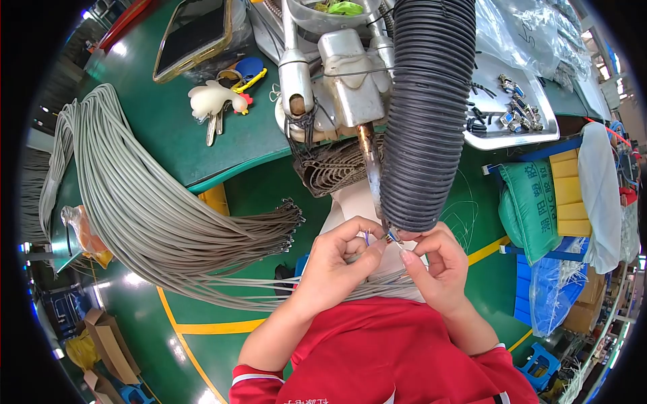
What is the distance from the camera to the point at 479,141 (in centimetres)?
16.2

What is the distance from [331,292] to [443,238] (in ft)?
0.386

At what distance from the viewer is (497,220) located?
36.43 inches

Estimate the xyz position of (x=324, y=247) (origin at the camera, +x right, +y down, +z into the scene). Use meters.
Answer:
(-0.013, 0.037, 0.194)

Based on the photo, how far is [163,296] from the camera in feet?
2.722

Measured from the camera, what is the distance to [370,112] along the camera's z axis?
4.94 inches

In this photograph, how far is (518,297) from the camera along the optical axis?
897 millimetres

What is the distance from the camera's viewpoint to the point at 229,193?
38.64 inches

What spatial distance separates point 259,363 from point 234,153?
27.2 cm

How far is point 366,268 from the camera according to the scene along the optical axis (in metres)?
0.181

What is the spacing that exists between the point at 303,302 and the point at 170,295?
4.023 feet

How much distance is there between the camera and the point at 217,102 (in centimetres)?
14.7

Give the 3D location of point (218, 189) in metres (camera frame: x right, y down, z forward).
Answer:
(-0.534, -0.085, 0.816)

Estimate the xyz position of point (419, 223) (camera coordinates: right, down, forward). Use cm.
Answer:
(5.6, 1.0, 13.5)

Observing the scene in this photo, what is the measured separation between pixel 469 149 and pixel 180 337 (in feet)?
6.674

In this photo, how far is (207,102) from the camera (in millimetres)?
142
